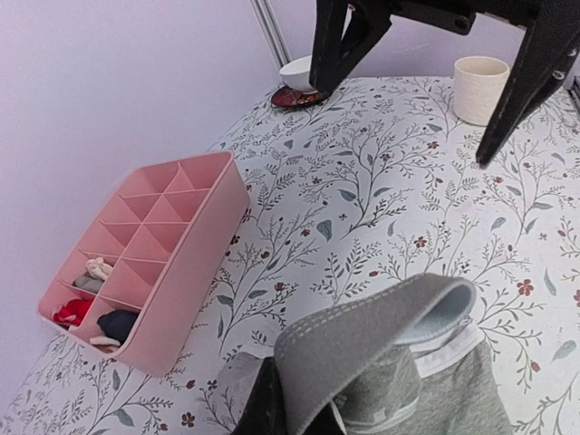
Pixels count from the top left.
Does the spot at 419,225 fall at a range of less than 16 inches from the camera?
Yes
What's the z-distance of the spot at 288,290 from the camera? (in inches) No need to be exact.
13 inches
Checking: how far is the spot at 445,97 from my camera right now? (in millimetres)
491 millimetres
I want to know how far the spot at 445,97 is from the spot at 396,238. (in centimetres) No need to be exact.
34 centimetres
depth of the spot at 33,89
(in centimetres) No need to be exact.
33 centimetres
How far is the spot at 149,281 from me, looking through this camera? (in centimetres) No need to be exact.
37 centimetres
